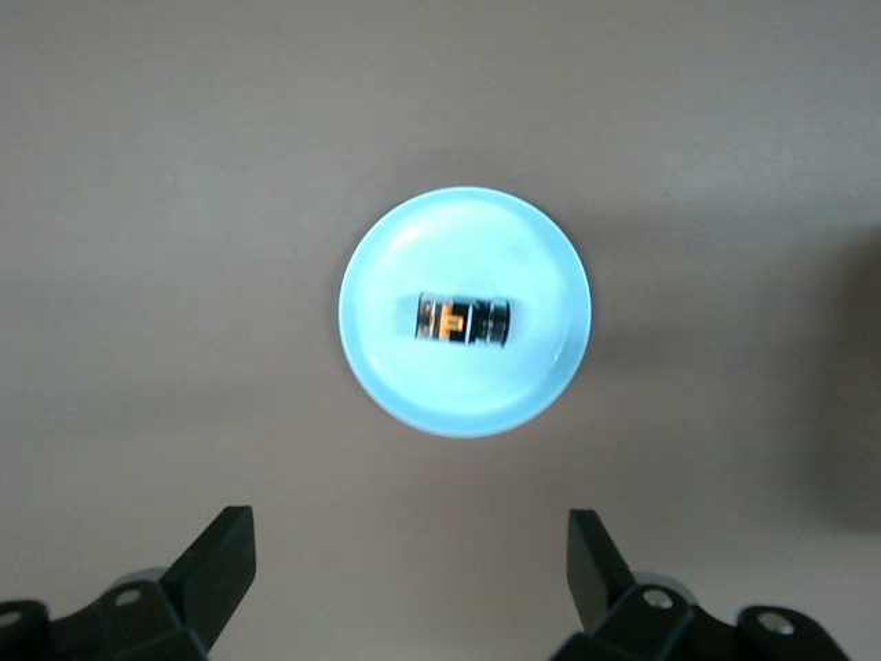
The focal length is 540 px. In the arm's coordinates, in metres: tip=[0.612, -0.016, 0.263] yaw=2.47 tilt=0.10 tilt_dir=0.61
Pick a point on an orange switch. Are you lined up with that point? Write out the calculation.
Orange switch: pixel (461, 318)
Where the gripper would land: (440, 358)
Offset right in the picture ~ 0.017 m
Offset up in the picture ~ 0.035 m
Picture right, in the arm's axes = (cos(yaw), sin(yaw)) = (cos(2.47), sin(2.47)) = (-0.783, 0.622)
Picture up, in the arm's axes = (-sin(yaw), cos(yaw)) = (-0.622, -0.783)
Move = offset right * picture right + offset up * picture up = 0.017 * (-0.783, 0.622) + 0.035 * (-0.622, -0.783) = (-0.035, -0.017) m
New position = tip + move = (0.612, -0.016) + (-0.035, -0.017) = (0.577, -0.033) m
Length of the move = sqrt((-0.035)**2 + (-0.017)**2) = 0.039 m
Lined up (within 0.02 m)? 0.039 >= 0.02, so no
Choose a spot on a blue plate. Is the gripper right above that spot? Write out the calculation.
Blue plate: pixel (467, 402)
Where the gripper would land: (440, 358)
Offset right in the picture ~ 0.020 m
Offset up in the picture ~ -0.036 m
Picture right, in the arm's axes = (cos(yaw), sin(yaw)) = (cos(2.47), sin(2.47)) = (-0.783, 0.622)
Picture up, in the arm's axes = (-sin(yaw), cos(yaw)) = (-0.622, -0.783)
Move = offset right * picture right + offset up * picture up = 0.020 * (-0.783, 0.622) + (-0.036) * (-0.622, -0.783) = (0.007, 0.041) m
New position = tip + move = (0.612, -0.016) + (0.007, 0.041) = (0.619, 0.025) m
Length of the move = sqrt(0.007**2 + 0.041**2) = 0.042 m
Lined up (within 0.02 m)? 0.042 >= 0.02, so no
